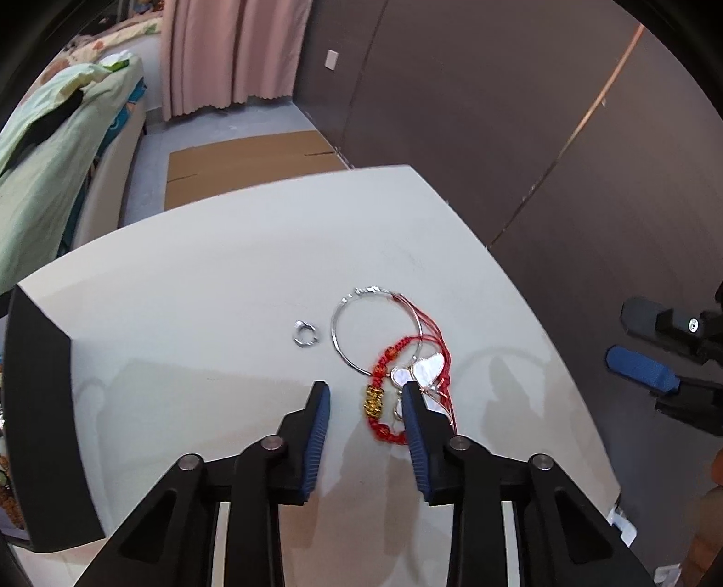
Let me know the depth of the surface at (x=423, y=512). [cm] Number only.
10.4
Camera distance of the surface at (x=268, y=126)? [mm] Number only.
1126
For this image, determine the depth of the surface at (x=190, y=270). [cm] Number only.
14.6
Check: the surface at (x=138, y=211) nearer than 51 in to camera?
Yes.
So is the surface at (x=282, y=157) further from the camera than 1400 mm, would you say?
No.
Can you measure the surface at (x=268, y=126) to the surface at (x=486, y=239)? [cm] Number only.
112.3
